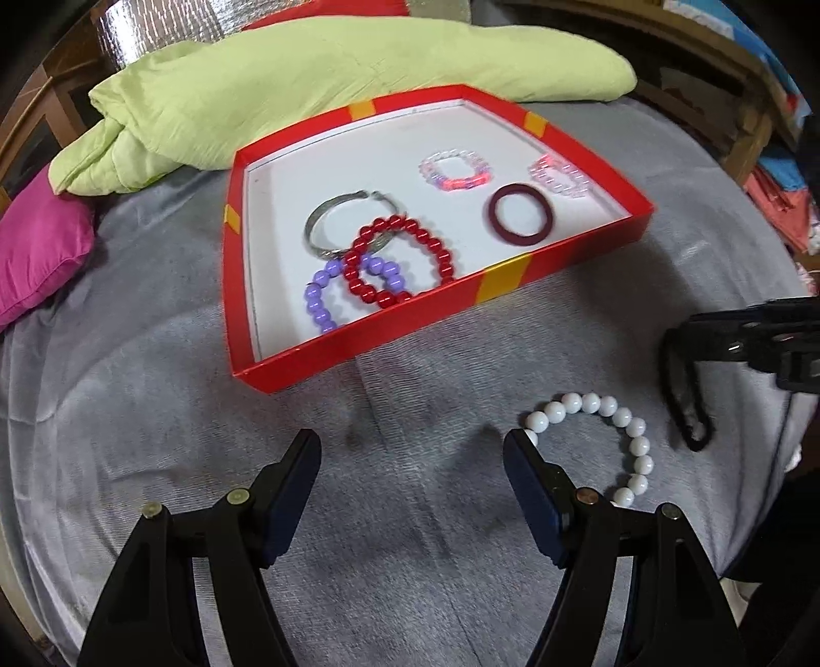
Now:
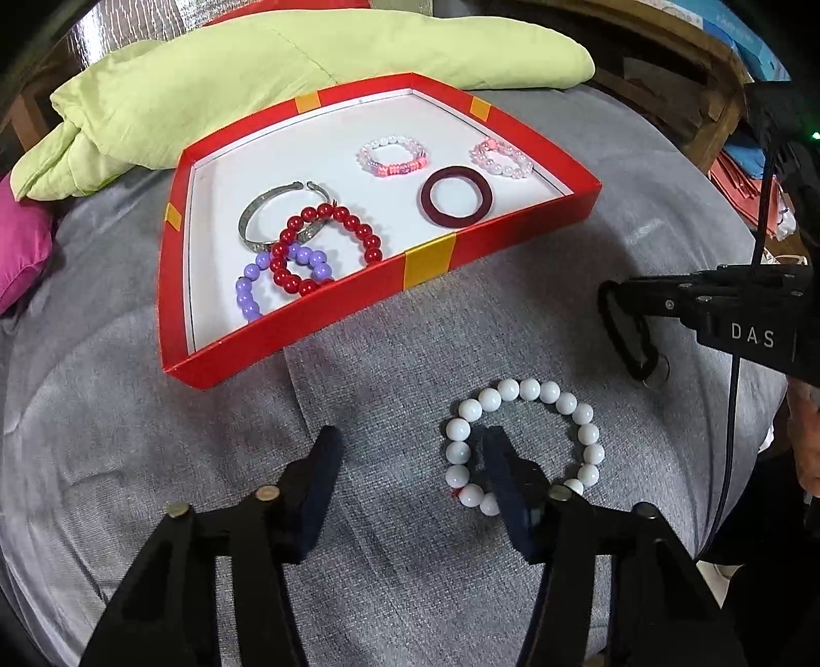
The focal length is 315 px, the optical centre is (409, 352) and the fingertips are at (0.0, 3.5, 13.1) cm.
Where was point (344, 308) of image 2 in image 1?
[419, 320]
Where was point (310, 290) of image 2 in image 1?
[388, 302]
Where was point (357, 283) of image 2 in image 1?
[435, 298]
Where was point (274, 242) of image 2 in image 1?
[345, 251]
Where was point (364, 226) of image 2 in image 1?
[435, 240]
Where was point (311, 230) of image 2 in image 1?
[382, 241]
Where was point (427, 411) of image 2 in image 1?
[498, 422]
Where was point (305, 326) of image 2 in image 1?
[380, 337]
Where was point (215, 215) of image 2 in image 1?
[274, 219]
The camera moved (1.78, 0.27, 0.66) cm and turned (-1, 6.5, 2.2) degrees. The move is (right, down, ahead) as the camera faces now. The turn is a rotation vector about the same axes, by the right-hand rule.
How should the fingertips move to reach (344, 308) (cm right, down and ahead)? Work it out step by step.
Match in image 1: (419, 320)
Lens distortion: small
Corrected for the turn = (419, 320) rotated by (1, -6.5, -2.2) degrees = (382, 315)
Disparity in x = 382 − 344 = 38 px
Pixels from centre = 382 − 409 = -27 px
Depth = (focal length × move right − pixels from centre × move ahead) ÷ disparity = (315 × 1.78 − (-27) × 0.66) ÷ 38 = (560.7 − (-17.82)) ÷ 38 = 578.52 ÷ 38 = 15.2 cm
Right of the camera = (x − centre x) × depth ÷ focal length = (344 − 409) × 15.2 ÷ 315 = -3.1 cm
Down from the camera = (y − centre y) × depth ÷ focal length = (308 − 352) × 15.2 ÷ 315 = -2.1 cm
Offset = (right, down, depth) − fingertips = (-3.1, -2.1, 15.2) − (0.0, 3.5, 13.1) = (-3.1, -5.6, 2.1) cm
If I closed now, would that point be between the fingertips? no
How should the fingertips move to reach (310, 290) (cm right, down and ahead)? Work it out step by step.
Match in image 1: (388, 302)
Lens distortion: too large to triangulate
Depth by eye ≈ 13.9 cm
Right of the camera ≈ -4.6 cm
Down from the camera ≈ -2.9 cm
Offset = (right, down, depth) − fingertips = (-4.6, -2.9, 13.9) − (0.0, 3.5, 13.1) = (-4.6, -6.4, 0.8) cm
If I closed now, would that point be between the fingertips? no
